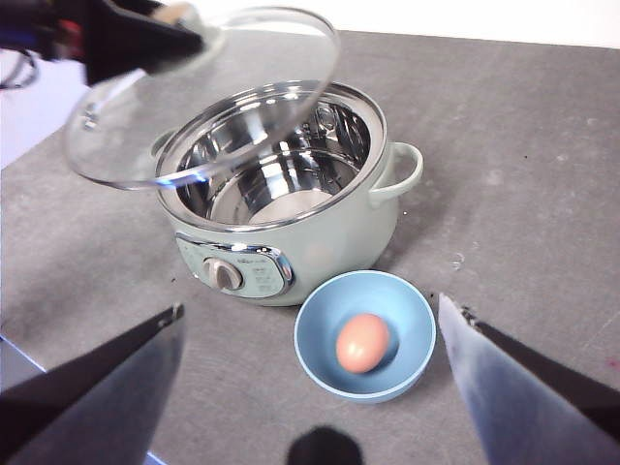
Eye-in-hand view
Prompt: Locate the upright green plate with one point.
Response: Upright green plate not found

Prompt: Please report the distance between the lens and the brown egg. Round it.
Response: About 0.38 m

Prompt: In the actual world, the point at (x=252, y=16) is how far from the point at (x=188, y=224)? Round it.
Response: About 0.21 m

